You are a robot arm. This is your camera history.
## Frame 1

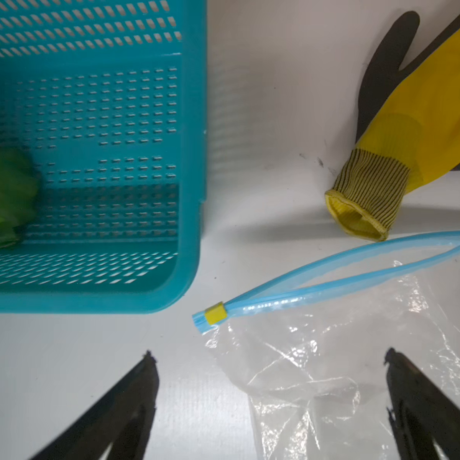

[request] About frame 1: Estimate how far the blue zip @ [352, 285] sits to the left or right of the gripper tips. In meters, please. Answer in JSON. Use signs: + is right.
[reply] {"right_m": 0.078}
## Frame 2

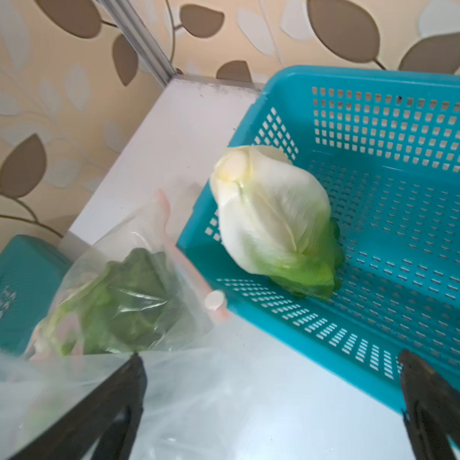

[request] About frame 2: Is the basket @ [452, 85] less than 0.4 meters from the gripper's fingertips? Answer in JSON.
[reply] {"value": true}
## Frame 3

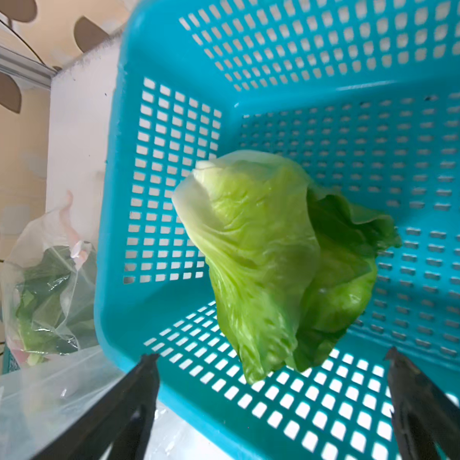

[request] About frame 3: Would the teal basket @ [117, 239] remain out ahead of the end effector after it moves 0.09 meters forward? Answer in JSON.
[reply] {"value": true}
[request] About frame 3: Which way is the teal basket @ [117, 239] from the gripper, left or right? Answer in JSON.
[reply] {"value": "left"}
